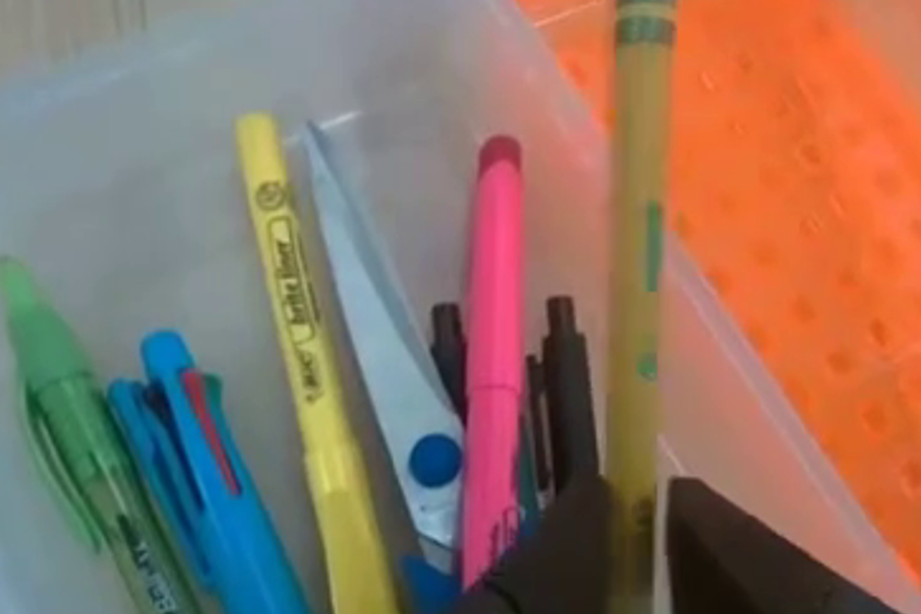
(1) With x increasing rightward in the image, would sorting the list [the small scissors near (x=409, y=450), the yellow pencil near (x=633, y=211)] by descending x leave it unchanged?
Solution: no
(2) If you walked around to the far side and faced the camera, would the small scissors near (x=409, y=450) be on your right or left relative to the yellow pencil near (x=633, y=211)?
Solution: right
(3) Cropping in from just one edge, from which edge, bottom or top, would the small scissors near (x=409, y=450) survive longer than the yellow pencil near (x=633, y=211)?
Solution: top
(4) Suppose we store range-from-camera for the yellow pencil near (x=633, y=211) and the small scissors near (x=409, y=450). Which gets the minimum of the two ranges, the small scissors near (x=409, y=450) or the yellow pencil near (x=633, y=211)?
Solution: the yellow pencil
